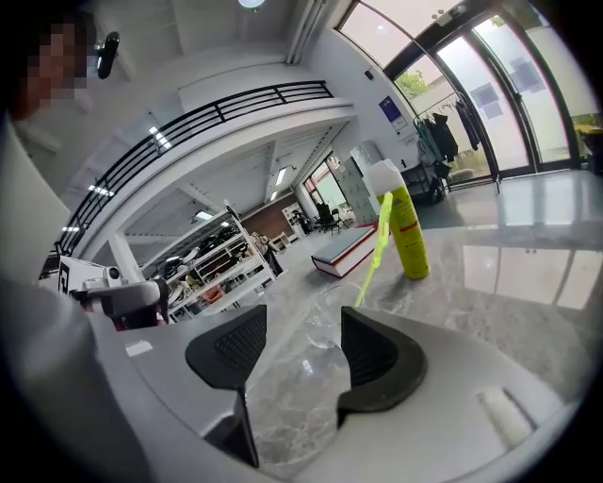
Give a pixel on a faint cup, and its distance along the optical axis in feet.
(324, 325), 1 foot
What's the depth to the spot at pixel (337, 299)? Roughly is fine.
1 foot
